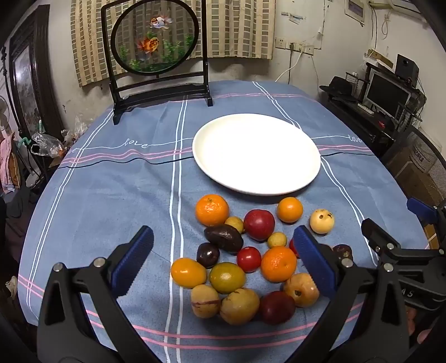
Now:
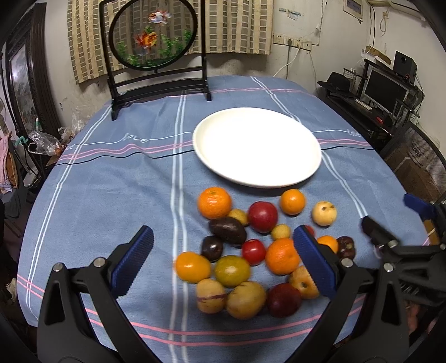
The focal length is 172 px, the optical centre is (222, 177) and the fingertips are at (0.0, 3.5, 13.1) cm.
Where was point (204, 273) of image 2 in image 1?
[199, 279]
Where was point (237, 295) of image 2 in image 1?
[231, 301]
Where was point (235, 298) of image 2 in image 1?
[229, 304]
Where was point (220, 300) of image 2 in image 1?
[214, 305]
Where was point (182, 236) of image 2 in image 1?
[180, 242]
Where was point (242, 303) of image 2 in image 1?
[235, 309]
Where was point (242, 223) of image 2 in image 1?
[239, 231]
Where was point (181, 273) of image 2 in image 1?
[177, 278]
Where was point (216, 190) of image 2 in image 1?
[214, 197]
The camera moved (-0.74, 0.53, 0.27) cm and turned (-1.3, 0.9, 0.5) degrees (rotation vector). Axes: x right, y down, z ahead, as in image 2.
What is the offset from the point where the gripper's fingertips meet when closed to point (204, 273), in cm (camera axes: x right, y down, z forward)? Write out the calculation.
In image 1: (199, 279)
Lens distortion: too large to triangulate
Depth ~ 16.3 cm
Right of the camera ~ -2.0 cm
Down from the camera ~ 10.3 cm
From the fingertips = (right, down, depth) - fingertips = (-2.0, 10.3, 16.3) - (0.0, 3.5, 13.1) = (-2.0, 6.8, 3.2) cm
Between the fingers? no
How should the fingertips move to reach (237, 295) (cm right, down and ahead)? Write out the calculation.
In image 1: (231, 301)
Lens distortion: too large to triangulate
Depth ~ 13.6 cm
Right of the camera ~ 1.4 cm
Down from the camera ~ 11.3 cm
From the fingertips = (right, down, depth) - fingertips = (1.4, 11.3, 13.6) - (0.0, 3.5, 13.1) = (1.4, 7.8, 0.5) cm
Between the fingers? no
